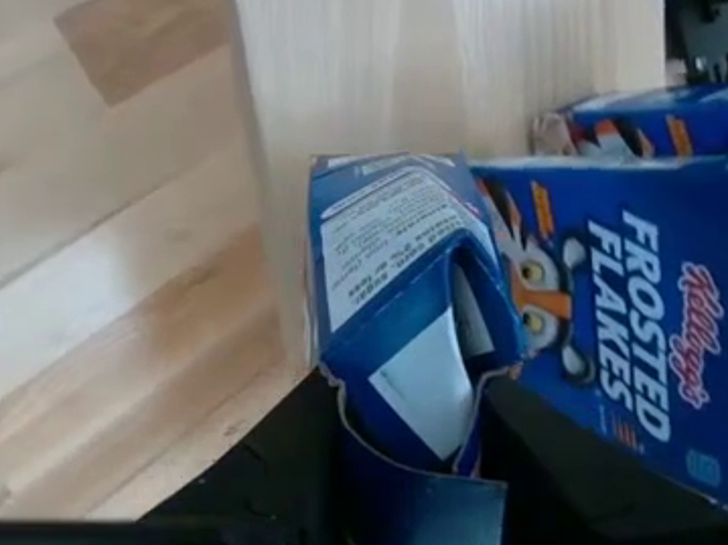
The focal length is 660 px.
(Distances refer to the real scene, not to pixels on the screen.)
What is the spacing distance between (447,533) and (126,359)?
0.28 m

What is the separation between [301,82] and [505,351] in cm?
13.2

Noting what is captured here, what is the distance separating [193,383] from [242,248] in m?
0.08

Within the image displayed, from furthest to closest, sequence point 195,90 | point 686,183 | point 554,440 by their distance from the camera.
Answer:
1. point 195,90
2. point 686,183
3. point 554,440

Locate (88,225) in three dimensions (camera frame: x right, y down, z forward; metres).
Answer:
(-0.135, -0.023, 0.314)

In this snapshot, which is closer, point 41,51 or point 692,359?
point 692,359

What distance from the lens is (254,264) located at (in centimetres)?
36.7

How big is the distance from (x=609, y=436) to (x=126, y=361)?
248 millimetres

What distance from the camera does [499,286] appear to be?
0.10 meters

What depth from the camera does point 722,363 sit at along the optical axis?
14.4 cm

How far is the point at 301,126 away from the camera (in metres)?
0.20

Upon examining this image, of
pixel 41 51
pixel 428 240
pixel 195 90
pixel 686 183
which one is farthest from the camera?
pixel 195 90

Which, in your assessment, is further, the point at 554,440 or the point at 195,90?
the point at 195,90

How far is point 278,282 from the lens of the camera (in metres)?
0.22

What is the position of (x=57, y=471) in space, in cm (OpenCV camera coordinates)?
(-15.6, 10.1, 32.3)

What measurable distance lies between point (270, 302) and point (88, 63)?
0.16 metres

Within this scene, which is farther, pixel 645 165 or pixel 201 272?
pixel 201 272

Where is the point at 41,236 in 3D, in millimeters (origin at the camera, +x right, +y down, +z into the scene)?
(-153, -17, 303)

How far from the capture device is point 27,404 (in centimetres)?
31.0

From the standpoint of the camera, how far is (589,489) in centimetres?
6.6

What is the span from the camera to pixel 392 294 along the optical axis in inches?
3.61

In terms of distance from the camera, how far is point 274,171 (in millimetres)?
202
